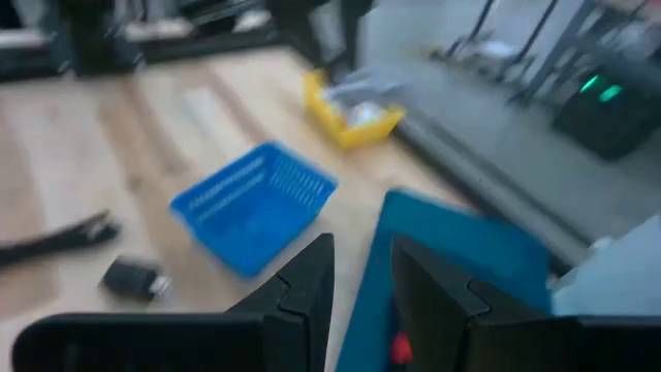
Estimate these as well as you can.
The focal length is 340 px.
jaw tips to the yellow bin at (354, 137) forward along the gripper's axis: 41.7 cm
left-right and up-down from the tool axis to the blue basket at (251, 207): 11.2 cm to the left, then 11.6 cm down
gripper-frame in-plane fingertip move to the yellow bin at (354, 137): 2.5 cm to the right, then 5.4 cm down
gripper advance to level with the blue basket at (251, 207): 29.4 cm
